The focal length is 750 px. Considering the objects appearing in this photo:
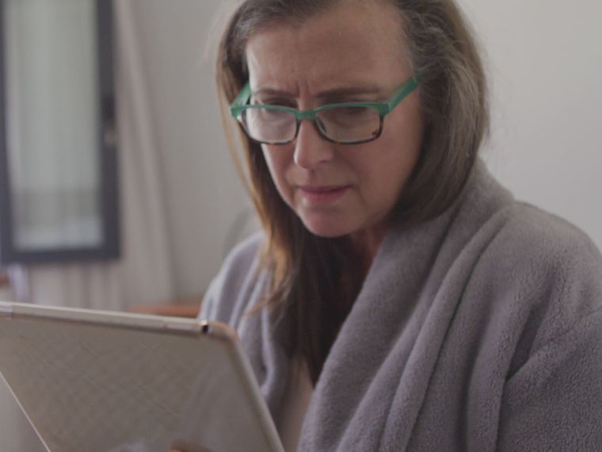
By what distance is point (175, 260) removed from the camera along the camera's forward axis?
2776 mm

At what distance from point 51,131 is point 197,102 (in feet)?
1.74

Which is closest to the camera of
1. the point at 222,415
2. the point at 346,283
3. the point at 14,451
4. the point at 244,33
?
the point at 222,415

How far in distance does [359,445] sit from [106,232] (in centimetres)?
185

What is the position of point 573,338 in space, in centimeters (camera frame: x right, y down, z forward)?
(26, 11, 73)

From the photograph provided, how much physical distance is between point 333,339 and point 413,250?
0.21 metres

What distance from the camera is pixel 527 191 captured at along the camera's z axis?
1.94 metres

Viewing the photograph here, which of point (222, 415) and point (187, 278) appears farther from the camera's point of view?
point (187, 278)

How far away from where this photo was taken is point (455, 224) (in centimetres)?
89

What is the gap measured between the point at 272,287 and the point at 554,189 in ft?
3.52

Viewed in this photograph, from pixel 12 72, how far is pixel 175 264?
0.90 m

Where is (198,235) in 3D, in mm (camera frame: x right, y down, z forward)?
(-374, 36, 2721)

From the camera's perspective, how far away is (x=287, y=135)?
2.88 ft

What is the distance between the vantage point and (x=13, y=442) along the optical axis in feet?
2.51

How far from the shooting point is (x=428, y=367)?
0.78m

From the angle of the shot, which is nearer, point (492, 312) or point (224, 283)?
point (492, 312)

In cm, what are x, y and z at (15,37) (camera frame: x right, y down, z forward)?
(-88, -58, 227)

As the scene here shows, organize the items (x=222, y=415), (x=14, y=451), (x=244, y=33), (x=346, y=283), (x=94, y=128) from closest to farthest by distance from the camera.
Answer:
(x=222, y=415), (x=14, y=451), (x=244, y=33), (x=346, y=283), (x=94, y=128)

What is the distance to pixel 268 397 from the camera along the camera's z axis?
98 centimetres

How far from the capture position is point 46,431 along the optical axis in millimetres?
693

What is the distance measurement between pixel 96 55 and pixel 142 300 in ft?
2.79

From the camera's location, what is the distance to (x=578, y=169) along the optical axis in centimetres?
185
